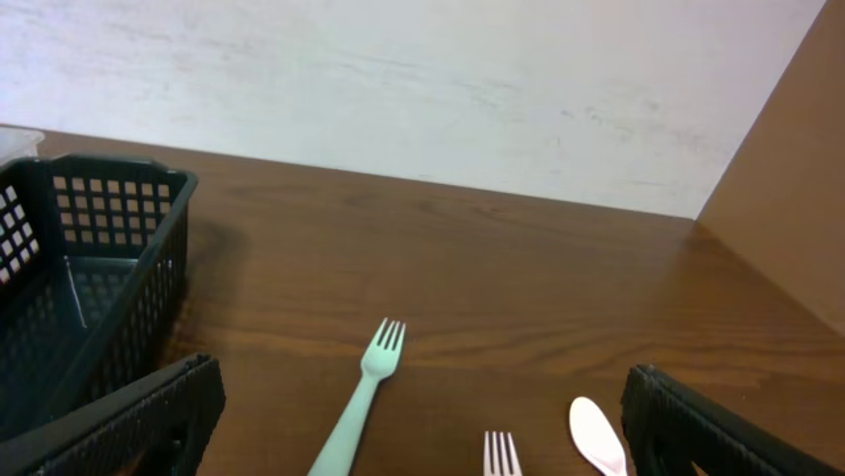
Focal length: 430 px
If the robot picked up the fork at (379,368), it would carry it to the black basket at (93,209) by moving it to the left in the frame.
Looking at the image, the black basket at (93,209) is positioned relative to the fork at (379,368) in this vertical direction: up.
